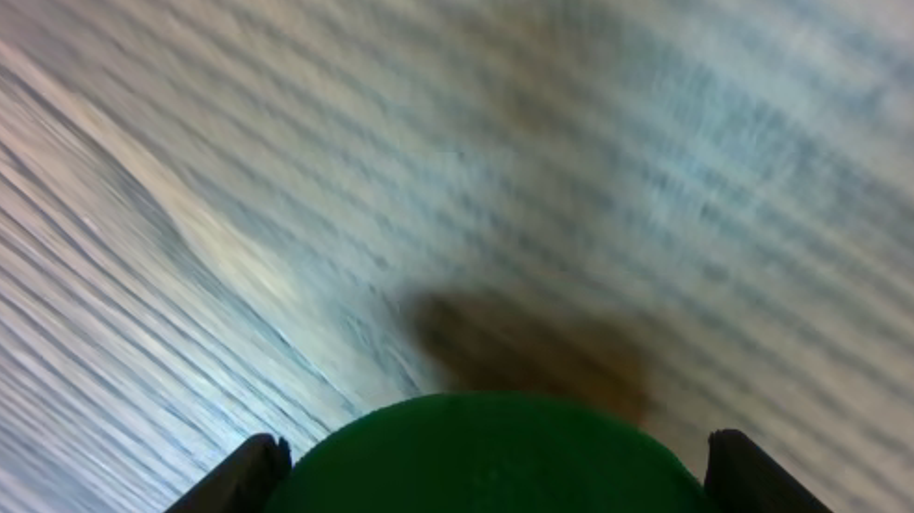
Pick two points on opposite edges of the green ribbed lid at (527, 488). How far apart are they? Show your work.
Real size ≈ 5.9 cm
Endpoints: (281, 488), (701, 488)
Apparent size = 701 − 281 = 420 px
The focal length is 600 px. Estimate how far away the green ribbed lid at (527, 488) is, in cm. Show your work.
Depth = focal length × real size ÷ apparent size = 600 × 5.9 ÷ 420 = 8.4 cm
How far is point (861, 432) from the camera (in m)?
0.125
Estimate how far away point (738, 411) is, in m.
0.126
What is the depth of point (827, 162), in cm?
11.6
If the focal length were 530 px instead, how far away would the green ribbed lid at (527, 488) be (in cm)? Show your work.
Depth = focal length × real size ÷ apparent size = 530 × 5.9 ÷ 420 = 7.4 cm
